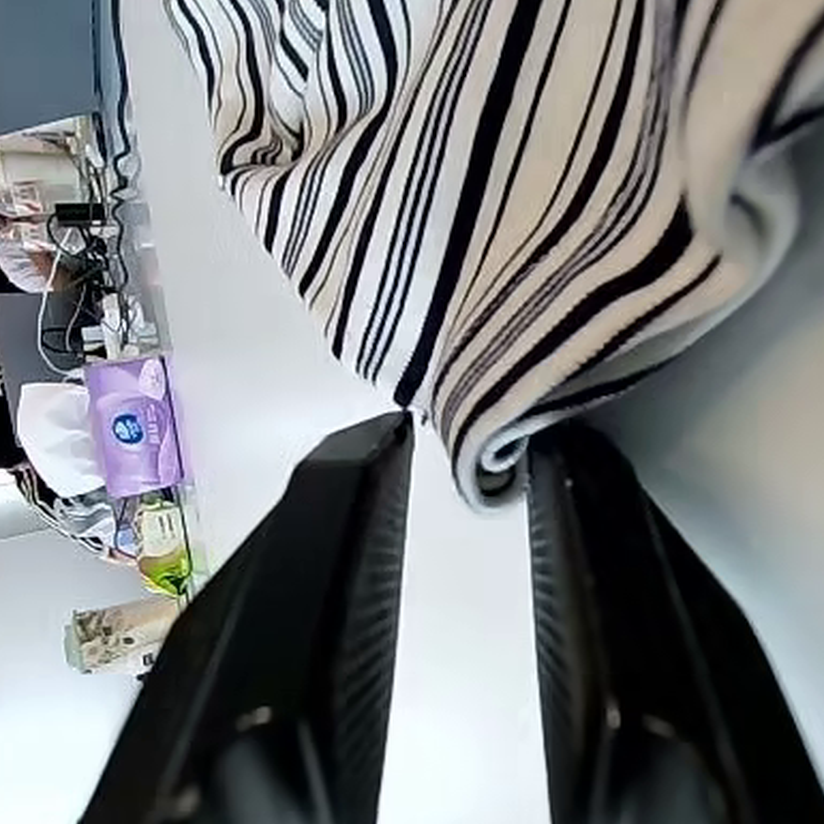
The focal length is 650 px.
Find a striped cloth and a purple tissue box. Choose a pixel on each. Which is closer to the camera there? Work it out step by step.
Striped cloth: at (514, 82), depth ≈ 9.0 cm
Purple tissue box: at (129, 392), depth ≈ 66.4 cm
Comparison: 9.0 < 66.4
Closer: striped cloth
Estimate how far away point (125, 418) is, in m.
0.66
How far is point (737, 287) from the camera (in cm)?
6.6
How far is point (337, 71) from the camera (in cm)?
14.9
